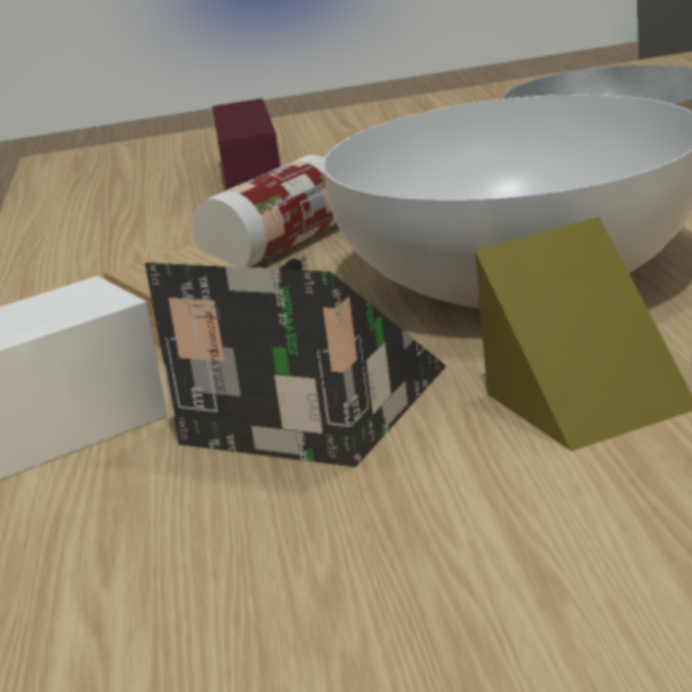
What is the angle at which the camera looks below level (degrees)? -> 23°
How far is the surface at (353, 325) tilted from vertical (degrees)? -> 0°
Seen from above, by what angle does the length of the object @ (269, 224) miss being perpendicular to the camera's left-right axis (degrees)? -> 41°
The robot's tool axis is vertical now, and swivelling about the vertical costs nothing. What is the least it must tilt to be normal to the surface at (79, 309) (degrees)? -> 0°
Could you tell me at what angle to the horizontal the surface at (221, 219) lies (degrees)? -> 90°
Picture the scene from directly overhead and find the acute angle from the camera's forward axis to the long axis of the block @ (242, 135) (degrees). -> 5°
